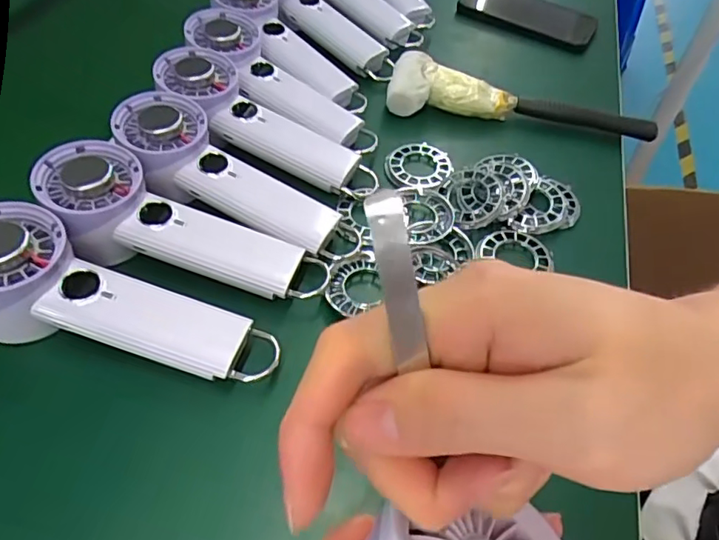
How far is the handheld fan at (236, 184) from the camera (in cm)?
40.8
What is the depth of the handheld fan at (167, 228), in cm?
37.8
